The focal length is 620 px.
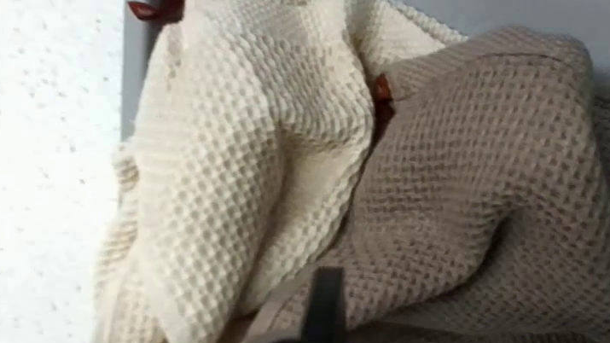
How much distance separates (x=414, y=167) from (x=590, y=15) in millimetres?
105

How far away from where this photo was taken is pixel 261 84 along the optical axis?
243mm

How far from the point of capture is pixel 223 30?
0.26m

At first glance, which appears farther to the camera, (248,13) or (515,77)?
(248,13)

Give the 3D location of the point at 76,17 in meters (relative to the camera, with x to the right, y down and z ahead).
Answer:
(-0.107, -0.072, 0.322)

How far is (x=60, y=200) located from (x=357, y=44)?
18.0cm

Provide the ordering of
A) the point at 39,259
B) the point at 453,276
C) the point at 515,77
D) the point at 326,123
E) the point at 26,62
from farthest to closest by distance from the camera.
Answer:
1. the point at 39,259
2. the point at 26,62
3. the point at 326,123
4. the point at 453,276
5. the point at 515,77

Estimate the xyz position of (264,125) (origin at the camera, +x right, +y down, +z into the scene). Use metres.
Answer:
(-0.014, -0.017, 0.242)

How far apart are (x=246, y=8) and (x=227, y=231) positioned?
0.312 ft

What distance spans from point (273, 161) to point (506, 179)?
0.09 meters

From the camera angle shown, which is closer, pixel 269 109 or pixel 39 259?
pixel 269 109

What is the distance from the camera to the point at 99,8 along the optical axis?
318 mm

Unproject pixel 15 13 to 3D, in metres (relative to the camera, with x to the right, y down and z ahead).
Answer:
(-0.136, -0.075, 0.329)

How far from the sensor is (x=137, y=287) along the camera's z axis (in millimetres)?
238

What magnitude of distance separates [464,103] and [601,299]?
0.278ft

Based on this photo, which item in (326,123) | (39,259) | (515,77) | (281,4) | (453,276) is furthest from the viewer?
(39,259)

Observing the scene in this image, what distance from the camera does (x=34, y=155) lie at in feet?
1.13

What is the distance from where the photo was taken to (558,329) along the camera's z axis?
22.4 cm

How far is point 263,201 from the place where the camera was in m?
0.25

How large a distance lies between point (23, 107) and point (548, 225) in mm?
266

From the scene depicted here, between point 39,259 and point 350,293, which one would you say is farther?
point 39,259

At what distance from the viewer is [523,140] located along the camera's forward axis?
19.8 centimetres

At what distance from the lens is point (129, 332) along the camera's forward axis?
236 millimetres
